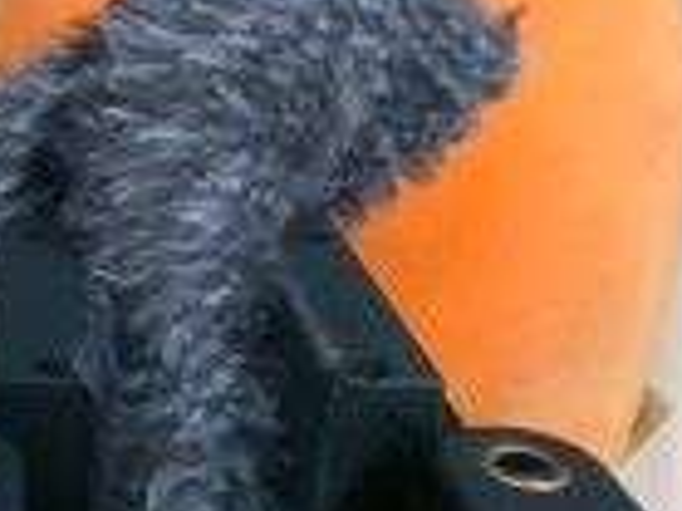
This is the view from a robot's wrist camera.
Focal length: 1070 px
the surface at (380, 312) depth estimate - 8.7 cm
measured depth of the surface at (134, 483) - 8.0 cm
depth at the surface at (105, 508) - 8.0 cm
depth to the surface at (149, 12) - 9.6 cm
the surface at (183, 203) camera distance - 9.0 cm
